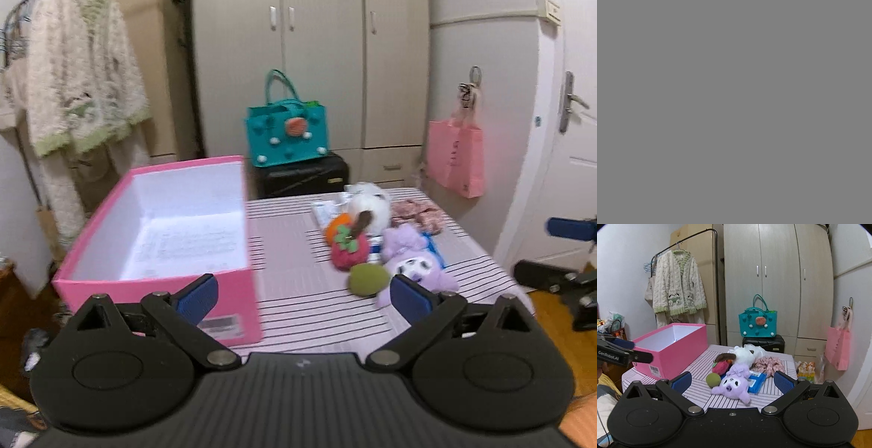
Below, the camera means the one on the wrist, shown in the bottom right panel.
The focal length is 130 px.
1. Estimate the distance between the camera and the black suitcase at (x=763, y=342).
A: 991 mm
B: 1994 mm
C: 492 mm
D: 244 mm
A
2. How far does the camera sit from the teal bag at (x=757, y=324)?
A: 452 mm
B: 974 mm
B
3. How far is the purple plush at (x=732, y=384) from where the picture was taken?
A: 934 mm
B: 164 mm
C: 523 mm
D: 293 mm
D
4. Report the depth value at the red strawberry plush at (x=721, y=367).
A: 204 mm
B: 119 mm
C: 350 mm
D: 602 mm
C
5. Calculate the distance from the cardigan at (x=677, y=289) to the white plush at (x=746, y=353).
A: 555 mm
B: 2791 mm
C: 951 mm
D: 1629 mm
C
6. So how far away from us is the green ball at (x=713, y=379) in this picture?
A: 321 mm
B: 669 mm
A
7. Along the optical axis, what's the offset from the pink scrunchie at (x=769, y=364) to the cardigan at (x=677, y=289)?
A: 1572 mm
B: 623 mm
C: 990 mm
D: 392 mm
B
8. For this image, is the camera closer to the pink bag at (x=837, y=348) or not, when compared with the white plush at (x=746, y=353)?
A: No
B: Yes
A
